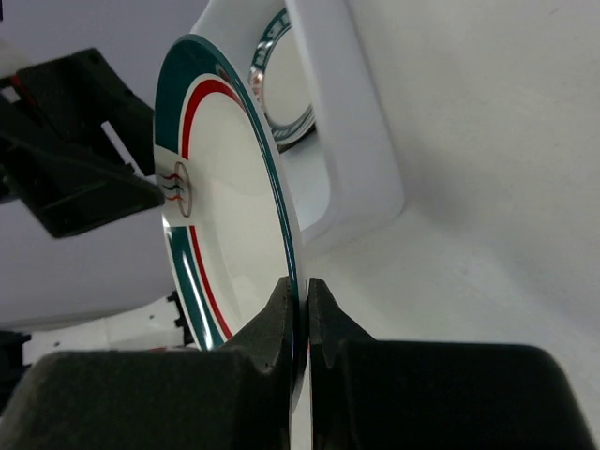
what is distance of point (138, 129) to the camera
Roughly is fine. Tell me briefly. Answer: Maybe 0.27 metres.
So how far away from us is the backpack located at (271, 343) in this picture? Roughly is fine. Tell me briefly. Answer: No backpack in view, so I can't say.
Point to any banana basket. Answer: No banana basket in view, so I can't say.
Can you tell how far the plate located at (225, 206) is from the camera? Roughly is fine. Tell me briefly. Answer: Maybe 0.23 metres.
